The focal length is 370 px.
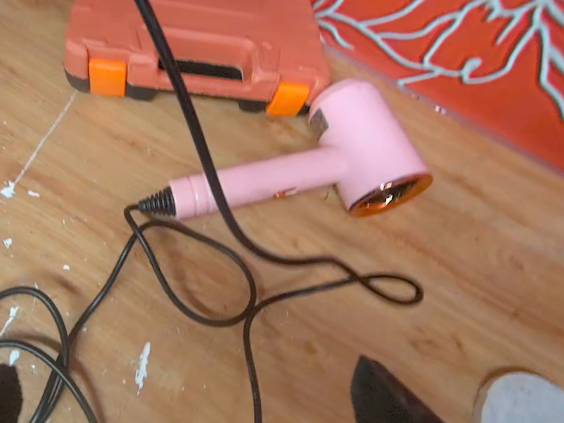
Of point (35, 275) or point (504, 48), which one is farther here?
point (504, 48)

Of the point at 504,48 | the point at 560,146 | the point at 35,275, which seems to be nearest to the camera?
the point at 35,275

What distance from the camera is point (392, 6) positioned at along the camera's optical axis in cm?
47.8

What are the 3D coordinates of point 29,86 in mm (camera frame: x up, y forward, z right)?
(115, 313, -248)

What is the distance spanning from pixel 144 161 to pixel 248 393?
0.666 feet

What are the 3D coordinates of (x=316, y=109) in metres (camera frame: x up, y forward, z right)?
(0.098, 0.390, 0.031)

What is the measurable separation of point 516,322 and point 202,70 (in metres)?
0.375

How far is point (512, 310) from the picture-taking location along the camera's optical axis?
0.433 m

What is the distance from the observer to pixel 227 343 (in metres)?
0.303

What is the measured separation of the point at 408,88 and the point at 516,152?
0.145 metres

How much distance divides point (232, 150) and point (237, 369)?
0.191m

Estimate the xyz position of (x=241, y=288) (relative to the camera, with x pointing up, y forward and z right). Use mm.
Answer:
(-60, 326, -37)

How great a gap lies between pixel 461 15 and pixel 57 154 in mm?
466

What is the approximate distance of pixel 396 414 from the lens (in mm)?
91

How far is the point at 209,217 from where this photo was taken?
340 mm

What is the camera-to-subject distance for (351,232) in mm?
397

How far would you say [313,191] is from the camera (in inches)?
15.70

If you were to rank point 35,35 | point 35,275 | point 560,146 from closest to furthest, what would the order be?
1. point 35,275
2. point 35,35
3. point 560,146

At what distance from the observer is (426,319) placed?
1.277ft

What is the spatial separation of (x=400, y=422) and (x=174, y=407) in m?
0.226

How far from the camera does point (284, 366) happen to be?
1.035 feet

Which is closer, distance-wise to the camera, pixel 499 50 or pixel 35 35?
pixel 35 35

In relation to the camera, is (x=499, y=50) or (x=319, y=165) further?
(x=499, y=50)
